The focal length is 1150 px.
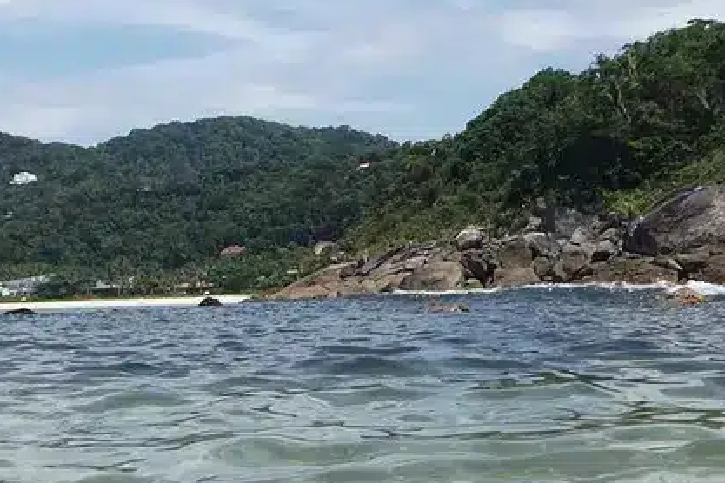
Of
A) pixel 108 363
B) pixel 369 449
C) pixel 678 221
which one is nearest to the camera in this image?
pixel 369 449

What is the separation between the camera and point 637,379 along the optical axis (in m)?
10.9

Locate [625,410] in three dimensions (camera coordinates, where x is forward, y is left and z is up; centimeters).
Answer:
(860, -196, -128)

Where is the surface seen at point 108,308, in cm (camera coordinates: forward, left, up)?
(5145, 1149, -305)

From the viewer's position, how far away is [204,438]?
7.72 m

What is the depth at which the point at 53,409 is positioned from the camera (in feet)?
31.2

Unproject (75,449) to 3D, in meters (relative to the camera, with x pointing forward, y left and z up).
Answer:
(7.35, 1.88, -1.36)

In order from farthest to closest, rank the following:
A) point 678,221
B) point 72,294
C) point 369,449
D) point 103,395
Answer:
1. point 72,294
2. point 678,221
3. point 103,395
4. point 369,449

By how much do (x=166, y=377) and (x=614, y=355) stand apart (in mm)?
5340

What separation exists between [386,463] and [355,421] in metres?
1.76

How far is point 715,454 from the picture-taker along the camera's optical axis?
6661 mm

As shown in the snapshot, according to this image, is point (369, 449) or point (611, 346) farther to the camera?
point (611, 346)

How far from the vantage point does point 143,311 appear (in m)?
43.7

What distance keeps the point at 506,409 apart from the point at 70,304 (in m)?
52.5

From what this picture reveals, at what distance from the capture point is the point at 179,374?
12845mm

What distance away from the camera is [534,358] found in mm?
13467

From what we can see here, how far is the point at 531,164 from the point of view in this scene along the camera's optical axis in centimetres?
6505

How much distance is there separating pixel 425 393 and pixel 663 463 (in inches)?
149

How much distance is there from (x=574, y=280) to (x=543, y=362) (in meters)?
36.0

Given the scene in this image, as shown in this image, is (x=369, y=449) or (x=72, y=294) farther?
(x=72, y=294)

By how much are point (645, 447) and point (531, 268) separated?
4374cm

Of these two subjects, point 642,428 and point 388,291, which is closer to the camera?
point 642,428

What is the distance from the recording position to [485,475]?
6191 mm
